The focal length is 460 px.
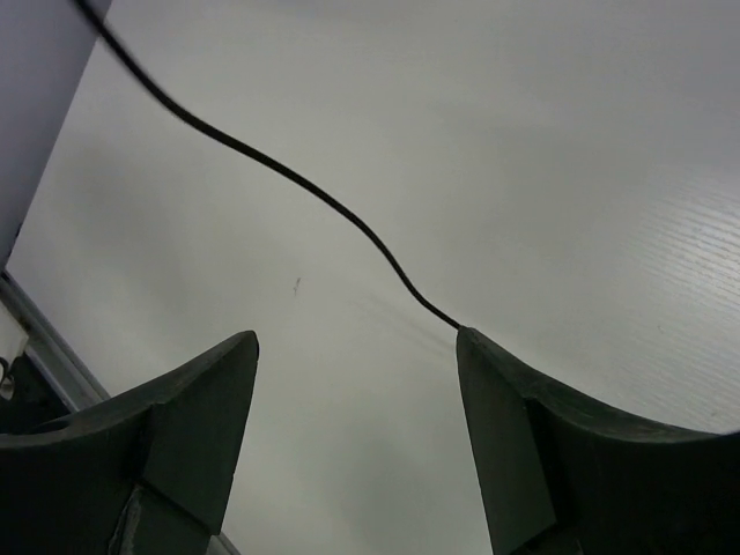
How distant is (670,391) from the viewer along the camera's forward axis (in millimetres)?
205

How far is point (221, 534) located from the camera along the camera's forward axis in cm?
32.8

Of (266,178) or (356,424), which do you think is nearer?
(356,424)

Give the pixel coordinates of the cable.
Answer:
(290, 174)

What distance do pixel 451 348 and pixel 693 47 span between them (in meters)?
0.193

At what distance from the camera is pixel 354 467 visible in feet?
0.922

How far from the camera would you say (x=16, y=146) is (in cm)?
57.1

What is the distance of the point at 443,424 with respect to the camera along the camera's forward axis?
256 mm

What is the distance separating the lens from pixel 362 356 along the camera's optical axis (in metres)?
0.290

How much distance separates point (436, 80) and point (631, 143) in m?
0.125

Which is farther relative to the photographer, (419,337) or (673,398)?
(419,337)

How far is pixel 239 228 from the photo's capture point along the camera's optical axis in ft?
1.189

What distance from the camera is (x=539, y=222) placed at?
24.6cm

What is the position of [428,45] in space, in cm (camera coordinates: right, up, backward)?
(3.7, 15.4, -29.8)

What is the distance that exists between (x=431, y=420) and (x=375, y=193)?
0.481 feet

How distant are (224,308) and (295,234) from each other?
3.36 inches

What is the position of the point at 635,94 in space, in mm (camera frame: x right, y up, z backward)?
(134, 95, -231)

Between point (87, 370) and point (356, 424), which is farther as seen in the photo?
point (87, 370)
